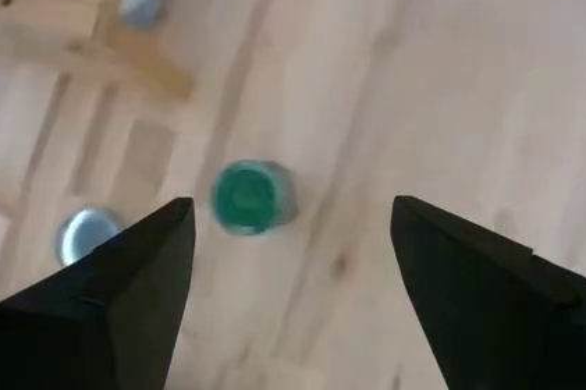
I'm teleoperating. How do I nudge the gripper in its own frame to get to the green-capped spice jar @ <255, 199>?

3 mm left / 66 mm down / 142 mm forward

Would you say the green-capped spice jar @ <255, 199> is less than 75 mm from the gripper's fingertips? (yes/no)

no

